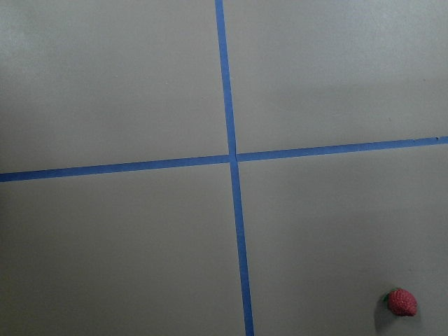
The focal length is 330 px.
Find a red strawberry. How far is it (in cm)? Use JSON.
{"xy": [402, 302], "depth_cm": 37.4}
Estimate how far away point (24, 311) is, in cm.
38.0
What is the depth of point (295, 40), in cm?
41.7
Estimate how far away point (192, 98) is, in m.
0.406
